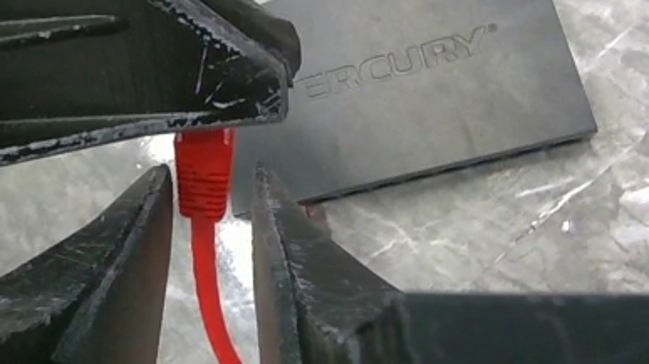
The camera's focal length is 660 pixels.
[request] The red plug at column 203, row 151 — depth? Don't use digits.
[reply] fifteen centimetres
